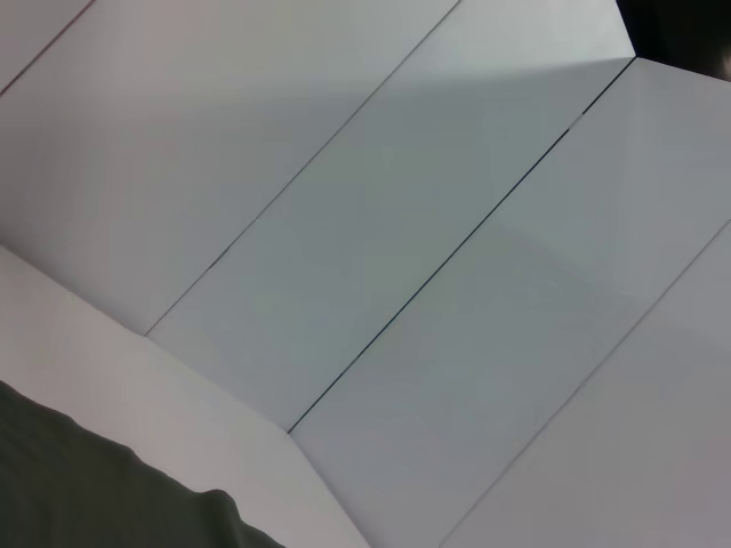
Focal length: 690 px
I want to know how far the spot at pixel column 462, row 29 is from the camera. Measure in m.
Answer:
1.201
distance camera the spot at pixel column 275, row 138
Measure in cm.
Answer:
111.1
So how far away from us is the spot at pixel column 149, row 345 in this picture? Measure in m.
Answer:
1.098
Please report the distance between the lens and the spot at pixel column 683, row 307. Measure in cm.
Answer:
109.4
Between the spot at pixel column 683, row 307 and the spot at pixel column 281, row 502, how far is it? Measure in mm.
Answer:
679
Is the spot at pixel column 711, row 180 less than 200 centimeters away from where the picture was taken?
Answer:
Yes
